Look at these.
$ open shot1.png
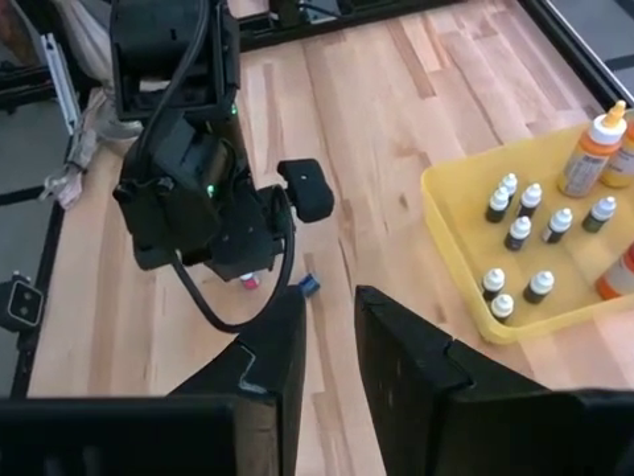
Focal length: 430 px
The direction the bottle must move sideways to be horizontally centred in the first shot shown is left.
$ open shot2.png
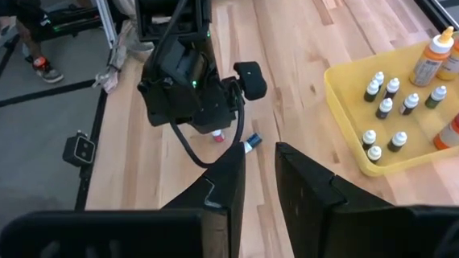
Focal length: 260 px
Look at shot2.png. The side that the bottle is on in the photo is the right.
